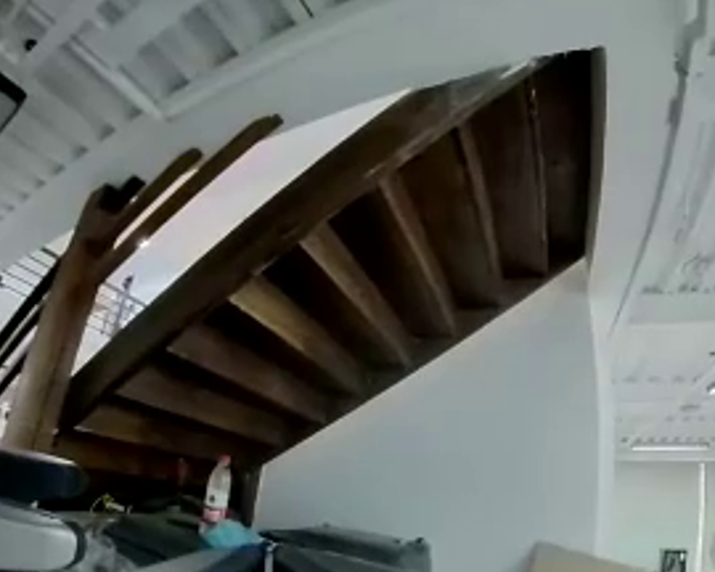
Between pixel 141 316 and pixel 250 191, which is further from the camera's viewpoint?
pixel 250 191

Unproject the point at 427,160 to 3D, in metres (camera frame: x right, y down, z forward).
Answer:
(0.221, -0.391, 1.270)

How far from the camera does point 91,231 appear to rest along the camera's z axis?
1470 mm

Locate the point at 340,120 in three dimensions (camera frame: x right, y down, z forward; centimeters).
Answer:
(-4.6, -55.6, 134.0)

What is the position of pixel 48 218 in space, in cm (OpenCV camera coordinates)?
(-184.3, -48.9, 201.6)

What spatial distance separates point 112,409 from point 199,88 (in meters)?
1.271

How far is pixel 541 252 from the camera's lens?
1883 millimetres

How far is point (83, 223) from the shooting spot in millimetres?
1493

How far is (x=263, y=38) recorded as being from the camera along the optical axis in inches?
52.54

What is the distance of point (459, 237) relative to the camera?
1.596 meters

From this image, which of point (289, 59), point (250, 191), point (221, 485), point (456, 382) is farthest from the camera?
point (456, 382)

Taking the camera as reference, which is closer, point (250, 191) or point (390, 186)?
point (390, 186)

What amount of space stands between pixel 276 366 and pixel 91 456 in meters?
0.969

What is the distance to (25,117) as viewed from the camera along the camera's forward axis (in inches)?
58.23

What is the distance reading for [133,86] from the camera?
1.167 meters

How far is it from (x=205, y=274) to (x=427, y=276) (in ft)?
2.787

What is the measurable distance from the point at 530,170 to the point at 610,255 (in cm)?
68.9

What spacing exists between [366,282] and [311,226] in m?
0.509

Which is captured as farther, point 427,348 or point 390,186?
point 427,348

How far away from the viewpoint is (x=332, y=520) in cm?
189.9

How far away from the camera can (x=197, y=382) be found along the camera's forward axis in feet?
5.176

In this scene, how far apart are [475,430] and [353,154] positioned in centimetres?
142.8

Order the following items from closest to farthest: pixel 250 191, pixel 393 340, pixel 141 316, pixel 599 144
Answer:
pixel 141 316 → pixel 599 144 → pixel 250 191 → pixel 393 340
